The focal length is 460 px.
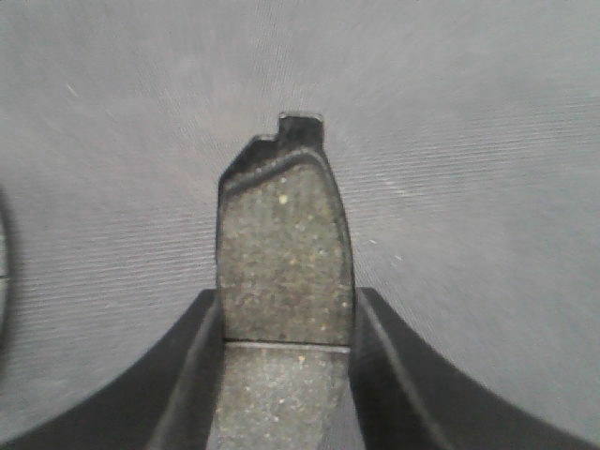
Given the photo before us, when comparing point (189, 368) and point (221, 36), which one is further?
point (221, 36)

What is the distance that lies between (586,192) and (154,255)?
9.68 inches

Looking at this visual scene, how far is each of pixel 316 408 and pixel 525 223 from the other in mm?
196

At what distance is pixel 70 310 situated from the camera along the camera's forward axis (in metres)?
0.220

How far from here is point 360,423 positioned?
0.105 m

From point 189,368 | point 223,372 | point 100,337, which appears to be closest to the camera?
point 189,368

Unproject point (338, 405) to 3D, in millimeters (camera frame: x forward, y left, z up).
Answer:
(226, -26, -98)

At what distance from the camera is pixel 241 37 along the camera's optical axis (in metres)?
0.264

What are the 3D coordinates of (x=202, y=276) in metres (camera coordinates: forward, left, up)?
(0.231, 0.042, -0.036)

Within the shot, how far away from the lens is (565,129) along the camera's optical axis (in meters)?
0.277

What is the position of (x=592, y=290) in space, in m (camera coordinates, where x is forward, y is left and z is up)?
(0.256, -0.170, -0.047)

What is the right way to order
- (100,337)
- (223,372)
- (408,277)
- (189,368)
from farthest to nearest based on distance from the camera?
(408,277) > (100,337) > (223,372) > (189,368)

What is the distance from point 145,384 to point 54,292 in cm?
16.7

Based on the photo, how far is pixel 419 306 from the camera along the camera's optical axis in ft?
0.794

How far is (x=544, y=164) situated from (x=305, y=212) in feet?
0.711

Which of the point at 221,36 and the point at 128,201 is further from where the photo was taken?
the point at 221,36

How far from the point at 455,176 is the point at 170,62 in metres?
0.171

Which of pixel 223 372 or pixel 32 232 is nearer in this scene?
pixel 223 372

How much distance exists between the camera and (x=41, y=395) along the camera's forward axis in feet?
0.692

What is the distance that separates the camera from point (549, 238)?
10.23 inches

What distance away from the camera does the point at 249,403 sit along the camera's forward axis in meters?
0.118

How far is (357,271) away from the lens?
0.794 ft

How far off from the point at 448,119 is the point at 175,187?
160 mm
